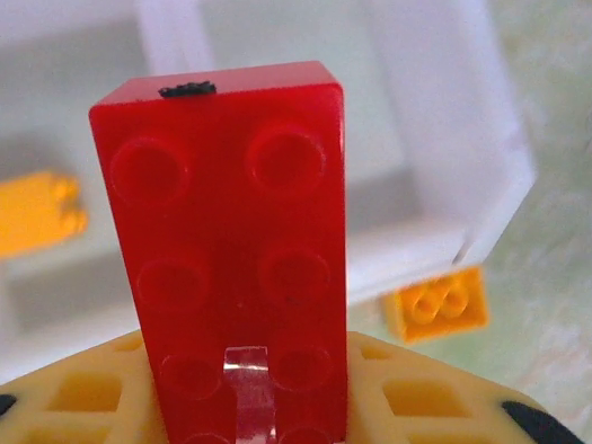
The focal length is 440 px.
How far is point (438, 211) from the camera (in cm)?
23.1
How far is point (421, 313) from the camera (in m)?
0.226
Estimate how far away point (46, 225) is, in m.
0.192
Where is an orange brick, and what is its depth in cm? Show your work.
Location: (20, 215)
Endpoints: (14, 180), (34, 249)
Size in the image = √((34 − 14)² + (249 − 180)²) = 72 px
True size ≈ 3.1 cm
Depth = focal length × true size / size in the image = 440 × 3.1 / 72 = 18.9 cm
